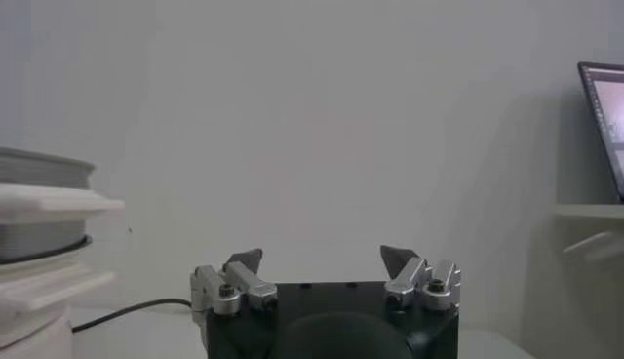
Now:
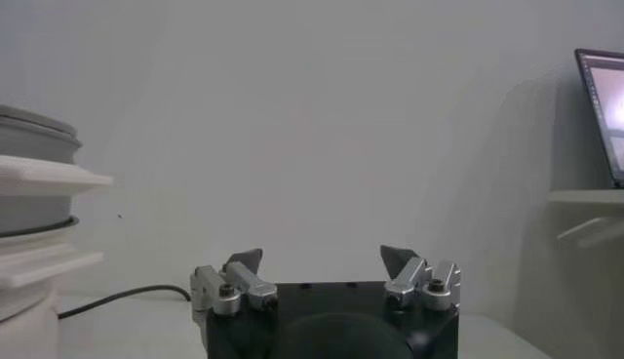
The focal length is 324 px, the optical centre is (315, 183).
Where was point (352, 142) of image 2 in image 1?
[356, 157]
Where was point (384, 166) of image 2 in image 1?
[388, 180]
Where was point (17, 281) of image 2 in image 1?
[33, 304]
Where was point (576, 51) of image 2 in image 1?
[579, 64]
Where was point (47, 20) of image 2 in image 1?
[62, 43]
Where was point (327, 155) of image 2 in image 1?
[331, 170]
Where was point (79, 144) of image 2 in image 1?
[93, 167]
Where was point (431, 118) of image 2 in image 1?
[434, 133]
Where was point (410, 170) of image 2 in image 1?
[414, 184]
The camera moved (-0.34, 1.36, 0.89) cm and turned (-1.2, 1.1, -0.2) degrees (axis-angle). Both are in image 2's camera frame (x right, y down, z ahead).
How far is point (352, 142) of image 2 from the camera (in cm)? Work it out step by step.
Same point in image 1: (356, 157)
Lens distortion: small
Corrected for the turn = (356, 157) rotated by (1.2, -1.1, 0.2) degrees = (350, 150)
Parallax in y = 150 − 142 = 8 px, too small to triangulate
Estimated depth ≈ 56.2 cm
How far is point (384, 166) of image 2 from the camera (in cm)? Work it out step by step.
Same point in image 1: (388, 180)
Lens distortion: small
Corrected for the turn = (388, 180) rotated by (1.2, -1.1, 0.2) degrees = (382, 173)
Parallax in y = 173 − 166 = 7 px, too small to triangulate
Estimated depth ≈ 56.8 cm
